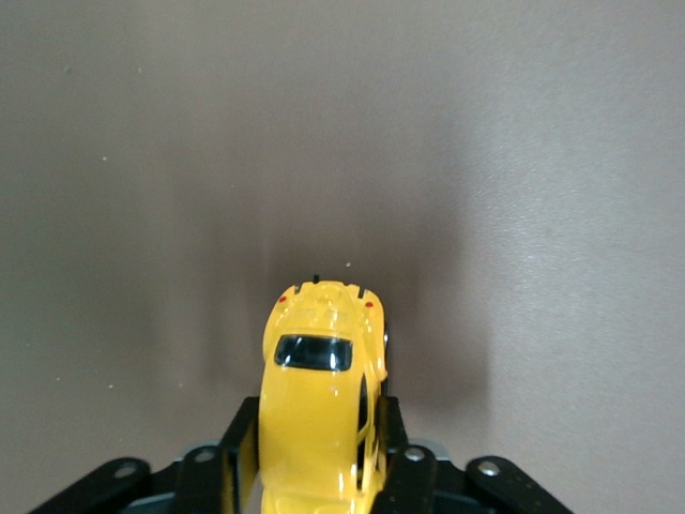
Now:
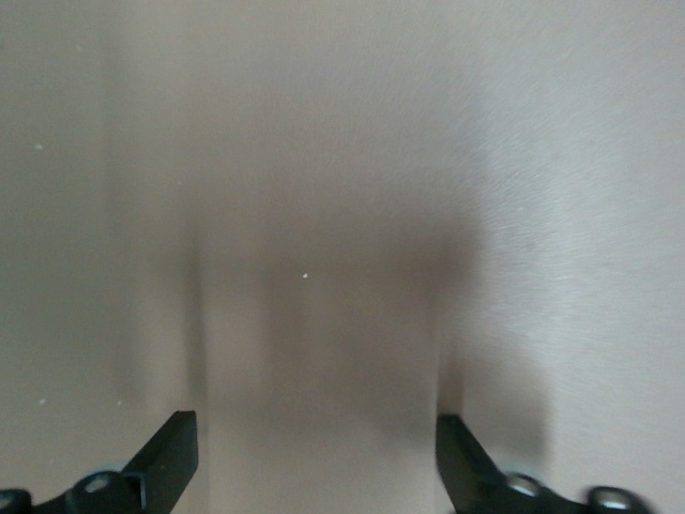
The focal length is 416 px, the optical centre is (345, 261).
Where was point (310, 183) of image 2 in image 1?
[351, 182]
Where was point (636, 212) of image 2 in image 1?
[643, 198]
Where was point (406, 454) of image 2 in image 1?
[442, 421]
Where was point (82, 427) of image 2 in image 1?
[148, 408]
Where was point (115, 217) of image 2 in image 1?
[174, 219]
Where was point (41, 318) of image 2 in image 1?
[108, 311]
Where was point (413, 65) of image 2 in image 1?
[441, 76]
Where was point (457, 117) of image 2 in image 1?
[481, 120]
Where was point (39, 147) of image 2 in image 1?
[104, 158]
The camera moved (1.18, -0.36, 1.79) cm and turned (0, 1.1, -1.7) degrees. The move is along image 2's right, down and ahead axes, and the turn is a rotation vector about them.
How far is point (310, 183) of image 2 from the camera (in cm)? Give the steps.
Same point in image 1: (351, 182)
Lens distortion: small
With the camera's turn undone = (351, 182) rotated by (0, -1.1, 1.7) degrees = (345, 182)
Disparity in x = 345 - 310 = 35 px
Pixels from centre = 345 - 345 = 0 px
Depth = (focal length * move right - pixels from centre * move ahead) / disparity = (416 * 1.18 - 0 * 1.79) / 35 = (490.88 - 0) / 35 = 490.88 / 35 = 14.0 cm
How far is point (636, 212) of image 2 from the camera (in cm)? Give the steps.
Same point in image 1: (643, 198)
Lens distortion: small
With the camera's turn undone = (643, 198) rotated by (0, -1.1, 1.7) degrees = (633, 207)
Disparity in y = 207 - 212 = -5 px, too small to triangulate
Depth: about 12.2 cm
